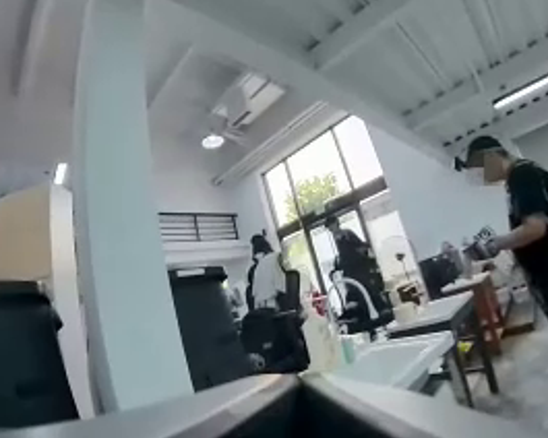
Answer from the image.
Could you estimate how far the spot at pixel (x=489, y=217) is from the camera (metres)? Number only.
3.89
If I'm looking through this camera, how far away is the spot at pixel (x=484, y=54) (metres)? Number only.
2.57
Which is at less depth: the spot at pixel (x=522, y=118) or the spot at pixel (x=520, y=7)?
spot at pixel (x=520, y=7)
I'd like the distance from the camera to the spot at pixel (x=362, y=83). Use metres. Number only.
2.80
Please compute the straight-line distance between the spot at pixel (x=520, y=7) and the spot at pixel (x=362, y=83). Use metres. Number only.
1.63
